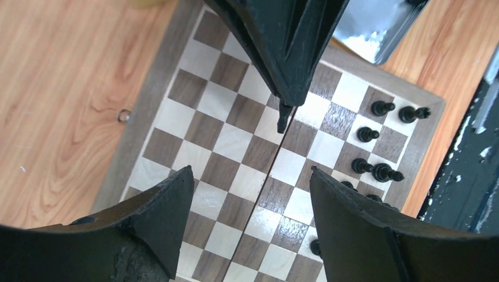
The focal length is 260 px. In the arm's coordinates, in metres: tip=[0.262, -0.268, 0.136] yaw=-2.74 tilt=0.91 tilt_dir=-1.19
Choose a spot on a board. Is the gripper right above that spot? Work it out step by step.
Board: pixel (212, 133)
Going straight down, the gripper lands at: (248, 162)
Offset right in the image ~ -0.036 m
Offset up in the image ~ 0.028 m
Image right, in the arm's axes = (cos(yaw), sin(yaw)) = (cos(-2.74), sin(-2.74)) = (-0.920, -0.391)
Image up, in the arm's axes = (-sin(yaw), cos(yaw)) = (0.391, -0.920)
Move = offset right * image right + offset up * image up = -0.036 * (-0.920, -0.391) + 0.028 * (0.391, -0.920) = (0.044, -0.012) m
Target = tip + move = (0.262, -0.268) + (0.044, -0.012) = (0.306, -0.280) m
Distance to move = sqrt(0.044**2 + (-0.012)**2) = 0.046 m
Lined up (within 0.02 m)? 0.046 >= 0.02, so no
